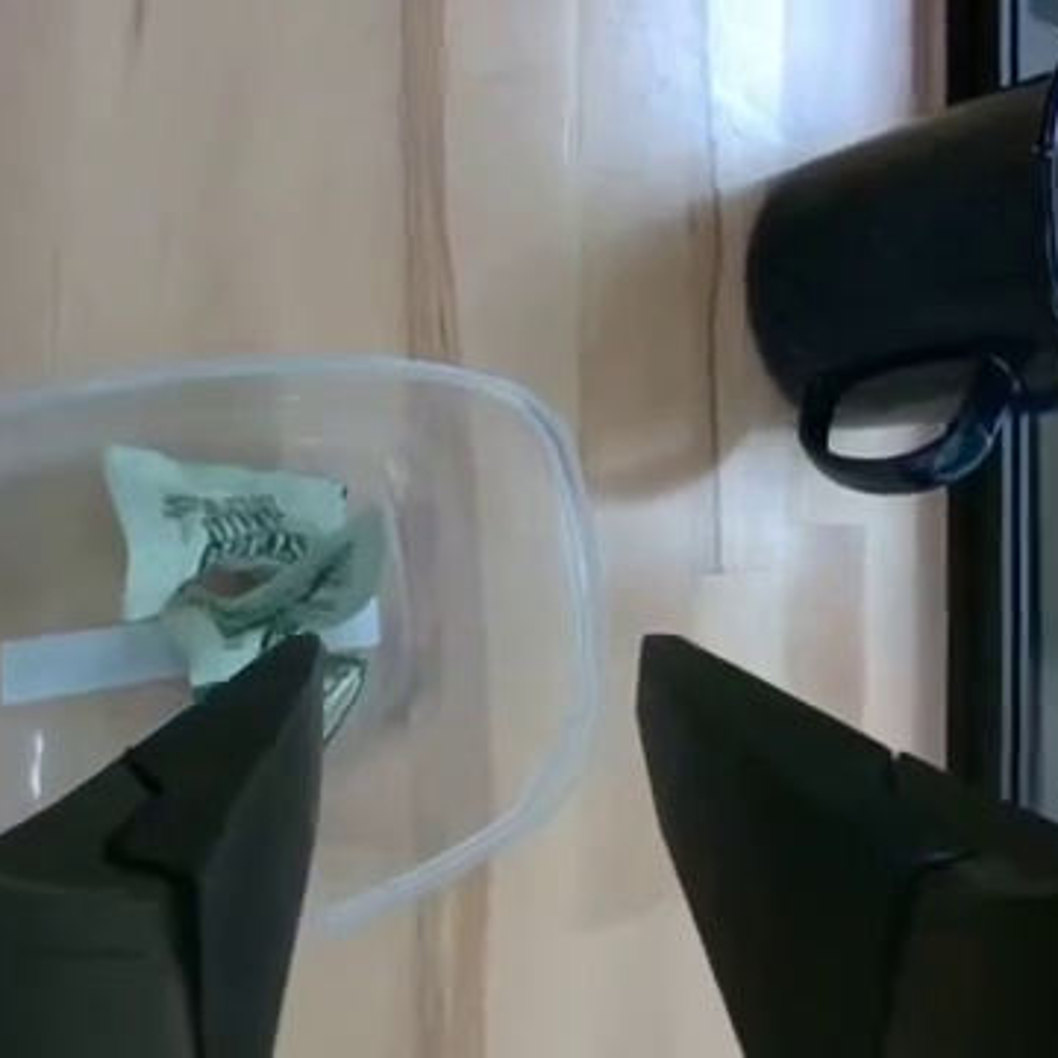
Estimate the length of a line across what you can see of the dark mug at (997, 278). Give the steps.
True size ≈ 8.3 cm
Edge pixels: (924, 121), (1056, 403)
Apparent size = sqrt((1056 - 924)^2 + (403 - 121)^2) = 311 px
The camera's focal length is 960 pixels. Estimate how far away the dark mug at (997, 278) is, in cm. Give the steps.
Depth = focal length * true size / apparent size = 960 * 8.3 / 311 = 25.6 cm
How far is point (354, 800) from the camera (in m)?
0.222
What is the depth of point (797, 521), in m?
0.308
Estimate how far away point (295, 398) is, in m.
0.212
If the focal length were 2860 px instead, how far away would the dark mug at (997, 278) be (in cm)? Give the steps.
Depth = focal length * true size / apparent size = 2860 * 8.3 / 311 = 76.3 cm
